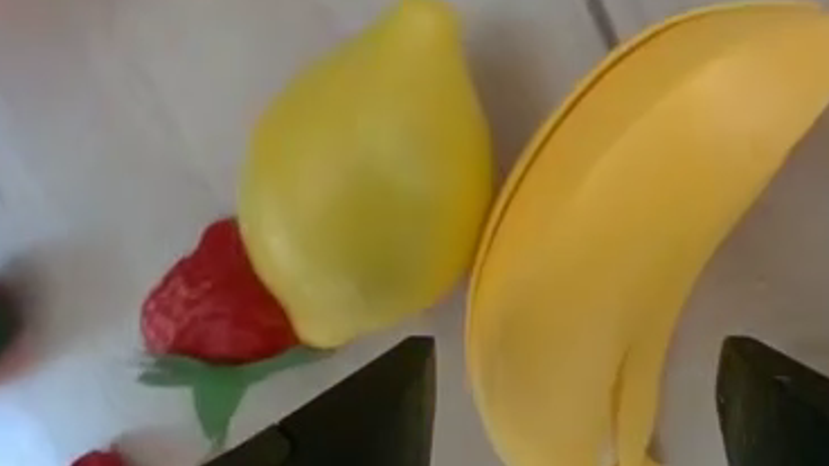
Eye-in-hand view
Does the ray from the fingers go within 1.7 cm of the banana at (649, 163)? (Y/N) N
